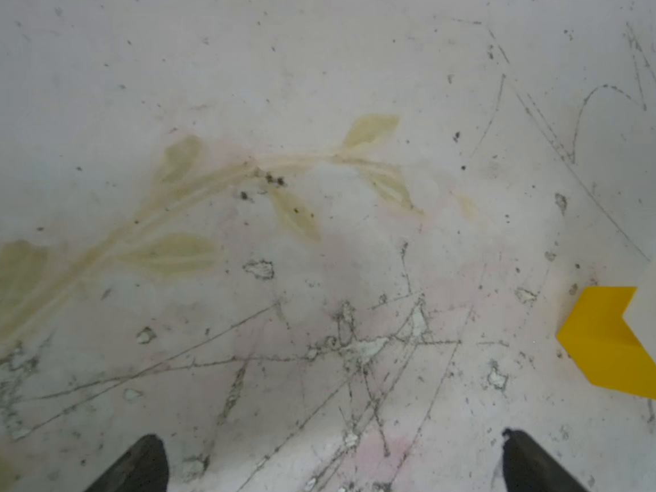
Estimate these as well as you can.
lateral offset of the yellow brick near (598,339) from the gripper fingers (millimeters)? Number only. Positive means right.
110
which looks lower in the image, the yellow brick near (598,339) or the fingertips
the fingertips
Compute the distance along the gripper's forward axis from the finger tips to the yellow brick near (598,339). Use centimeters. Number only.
6.3
